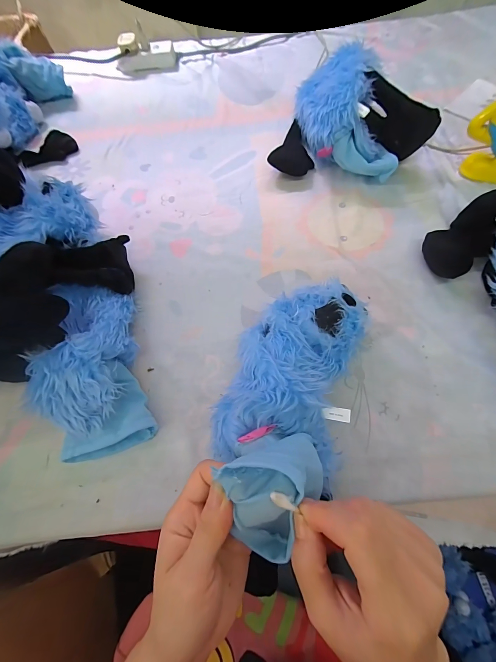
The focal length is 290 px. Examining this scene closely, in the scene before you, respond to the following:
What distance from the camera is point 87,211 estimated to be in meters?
0.380

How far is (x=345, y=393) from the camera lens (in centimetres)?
31.2

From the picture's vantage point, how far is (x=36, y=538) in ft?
0.882

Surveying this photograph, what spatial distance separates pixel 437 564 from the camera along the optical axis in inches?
6.05

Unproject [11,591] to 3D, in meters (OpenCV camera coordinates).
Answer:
(-0.279, 0.308, 0.340)

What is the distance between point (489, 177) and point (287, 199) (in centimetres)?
30.8

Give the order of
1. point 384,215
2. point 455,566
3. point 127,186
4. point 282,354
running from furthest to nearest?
1. point 455,566
2. point 127,186
3. point 384,215
4. point 282,354

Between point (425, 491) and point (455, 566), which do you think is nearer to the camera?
point (425, 491)

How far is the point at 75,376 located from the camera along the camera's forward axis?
26.8 cm

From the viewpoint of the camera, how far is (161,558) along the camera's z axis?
178mm

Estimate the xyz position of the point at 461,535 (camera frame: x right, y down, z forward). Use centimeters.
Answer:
(25.2, 24.1, 33.9)

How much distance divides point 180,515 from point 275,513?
0.064 m

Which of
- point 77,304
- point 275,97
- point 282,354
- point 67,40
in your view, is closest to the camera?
point 282,354

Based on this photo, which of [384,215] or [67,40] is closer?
[384,215]

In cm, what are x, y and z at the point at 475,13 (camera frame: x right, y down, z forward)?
(55.7, -77.8, 70.6)

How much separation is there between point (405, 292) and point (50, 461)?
44.6 cm

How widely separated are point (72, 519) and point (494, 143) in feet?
2.277

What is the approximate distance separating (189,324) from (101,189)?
12.14 inches

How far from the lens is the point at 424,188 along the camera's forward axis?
1.427 feet

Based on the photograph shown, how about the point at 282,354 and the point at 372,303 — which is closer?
the point at 282,354

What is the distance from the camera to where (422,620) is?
0.128m

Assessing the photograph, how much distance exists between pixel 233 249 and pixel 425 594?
0.377 m

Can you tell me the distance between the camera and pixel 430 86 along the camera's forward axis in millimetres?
562
